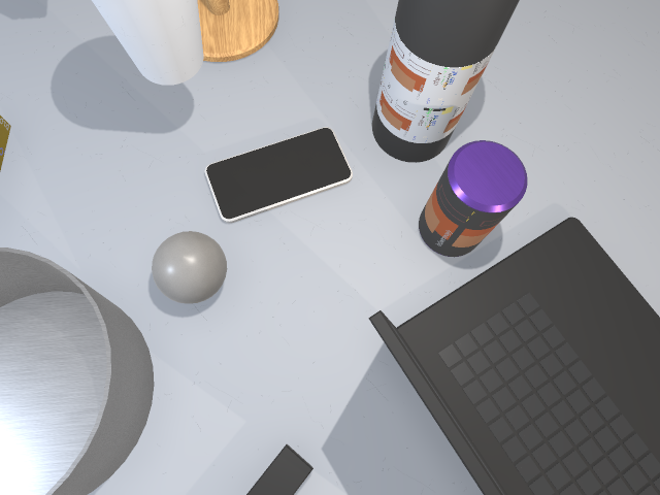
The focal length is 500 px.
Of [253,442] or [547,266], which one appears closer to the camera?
[253,442]

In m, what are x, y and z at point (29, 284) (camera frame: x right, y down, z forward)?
(-0.271, 0.033, 0.452)

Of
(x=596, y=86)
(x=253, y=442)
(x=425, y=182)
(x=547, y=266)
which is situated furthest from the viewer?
(x=596, y=86)

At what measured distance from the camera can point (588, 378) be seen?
18.35 inches

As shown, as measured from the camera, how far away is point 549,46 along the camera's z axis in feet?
1.994

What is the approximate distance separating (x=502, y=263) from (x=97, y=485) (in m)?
0.416

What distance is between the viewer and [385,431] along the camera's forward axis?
0.454m

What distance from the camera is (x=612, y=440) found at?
448 mm

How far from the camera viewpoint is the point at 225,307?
1.592ft

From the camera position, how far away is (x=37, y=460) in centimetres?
43.0

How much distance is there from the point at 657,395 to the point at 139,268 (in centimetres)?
50.4

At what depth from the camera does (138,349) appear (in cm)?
43.2

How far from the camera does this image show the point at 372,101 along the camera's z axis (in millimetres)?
571

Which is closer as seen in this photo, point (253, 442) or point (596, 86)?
point (253, 442)

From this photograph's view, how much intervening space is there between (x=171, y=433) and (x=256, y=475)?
8.4 centimetres

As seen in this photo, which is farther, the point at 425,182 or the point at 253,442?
the point at 425,182

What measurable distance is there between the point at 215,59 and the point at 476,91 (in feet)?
0.994

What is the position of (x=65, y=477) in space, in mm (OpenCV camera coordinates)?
(-172, 150, 328)

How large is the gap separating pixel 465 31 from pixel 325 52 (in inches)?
10.22

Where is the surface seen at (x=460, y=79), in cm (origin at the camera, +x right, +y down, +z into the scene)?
(10.8, -13.9, 41.8)

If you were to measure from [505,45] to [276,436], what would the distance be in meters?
0.511

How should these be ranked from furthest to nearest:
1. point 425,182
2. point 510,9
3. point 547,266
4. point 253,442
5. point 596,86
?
point 596,86 → point 425,182 → point 547,266 → point 253,442 → point 510,9

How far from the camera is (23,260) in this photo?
39.3 centimetres
